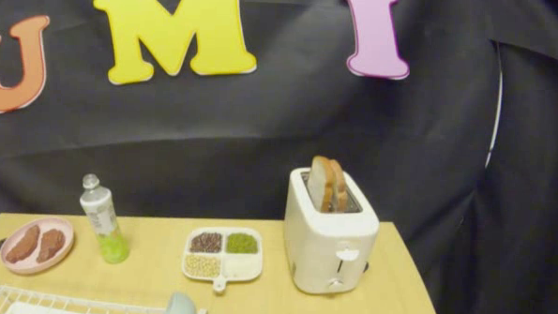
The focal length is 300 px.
### How far away from the viewer does the white toaster at (329,233) sit, in meters?
0.449 meters.

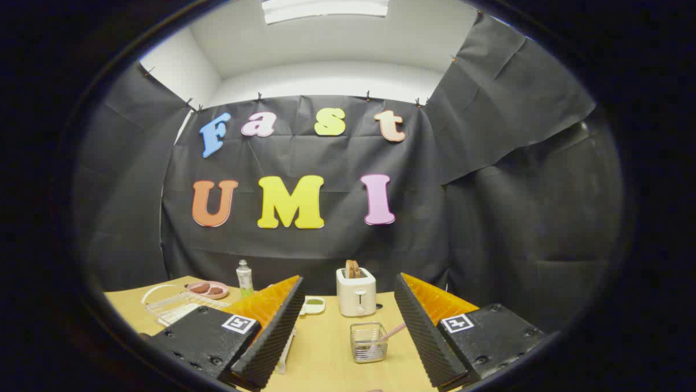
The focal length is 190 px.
### How far away from the viewer does point (302,266) sit, in meters?
0.837 meters.

